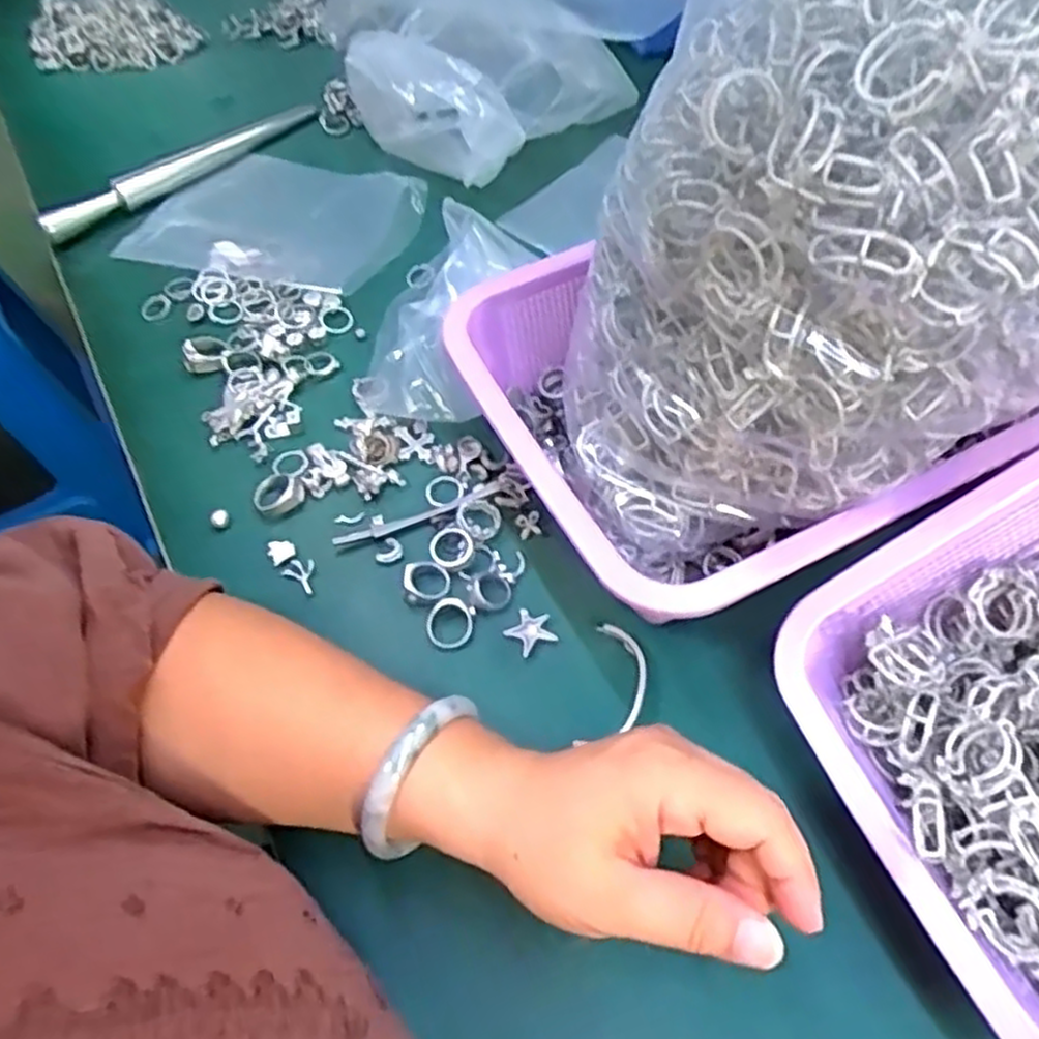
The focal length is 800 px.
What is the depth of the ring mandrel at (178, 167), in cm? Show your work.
Endpoints: (45, 230), (315, 106)
Physical size ≈ 23.0 cm
Size in the image = √((315 - 45)² + (230 - 106)²) = 297 px
Depth = focal length · physical size / size in the image = 800 · 23.0 / 297 = 62.0 cm
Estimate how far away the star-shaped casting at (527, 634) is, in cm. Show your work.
Endpoints: (505, 637), (547, 614)
Physical size ≈ 2.4 cm
Size in the image = √((547 - 505)² + (637 - 614)²) = 48 px
Depth = focal length · physical size / size in the image = 800 · 2.4 / 48 = 40.0 cm
